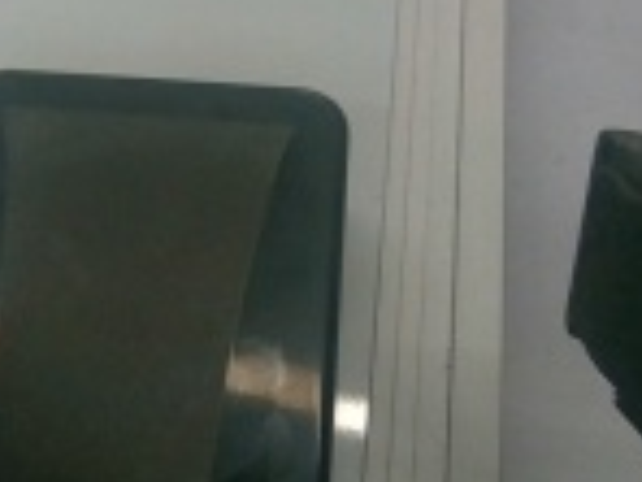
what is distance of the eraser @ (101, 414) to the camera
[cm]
10.1 centimeters.
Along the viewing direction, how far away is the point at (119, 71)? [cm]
15.6 centimeters.
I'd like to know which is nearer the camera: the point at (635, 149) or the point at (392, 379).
The point at (635, 149).
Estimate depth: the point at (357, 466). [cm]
12.8 centimeters.
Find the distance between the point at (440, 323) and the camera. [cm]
13.7 centimeters.
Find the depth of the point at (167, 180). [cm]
11.3 centimeters.
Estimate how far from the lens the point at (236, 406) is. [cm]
10.3 centimeters.
